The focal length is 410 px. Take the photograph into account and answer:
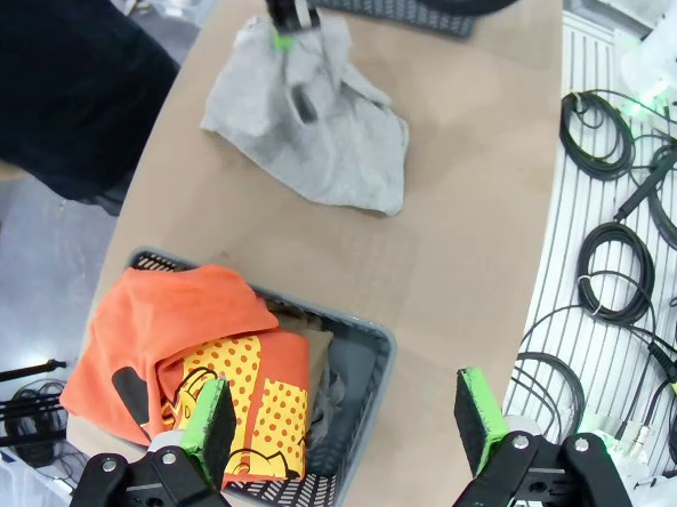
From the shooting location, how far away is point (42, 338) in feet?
4.783

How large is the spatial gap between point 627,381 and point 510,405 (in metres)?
0.240

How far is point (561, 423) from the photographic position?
0.581 m

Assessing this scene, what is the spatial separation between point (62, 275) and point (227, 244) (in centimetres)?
140.0

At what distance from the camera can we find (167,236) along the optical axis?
551 millimetres

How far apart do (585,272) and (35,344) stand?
198.8cm

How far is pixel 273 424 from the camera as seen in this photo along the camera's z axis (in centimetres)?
34.7

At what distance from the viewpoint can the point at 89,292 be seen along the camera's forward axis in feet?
4.801

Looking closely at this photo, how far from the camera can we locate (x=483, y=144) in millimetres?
538

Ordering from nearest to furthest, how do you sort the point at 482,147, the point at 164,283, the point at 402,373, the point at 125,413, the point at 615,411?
the point at 164,283, the point at 125,413, the point at 402,373, the point at 482,147, the point at 615,411

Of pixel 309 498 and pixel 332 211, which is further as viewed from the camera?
pixel 332 211

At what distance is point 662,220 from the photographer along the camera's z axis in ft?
2.051

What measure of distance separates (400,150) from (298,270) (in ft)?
0.667

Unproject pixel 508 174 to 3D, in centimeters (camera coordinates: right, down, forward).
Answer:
(23.3, -10.9, 52.8)

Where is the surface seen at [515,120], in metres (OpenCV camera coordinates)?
(0.256, -0.192, 0.540)

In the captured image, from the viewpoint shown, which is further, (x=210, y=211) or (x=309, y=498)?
(x=210, y=211)

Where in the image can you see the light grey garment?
[308,118]

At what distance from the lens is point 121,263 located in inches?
21.67
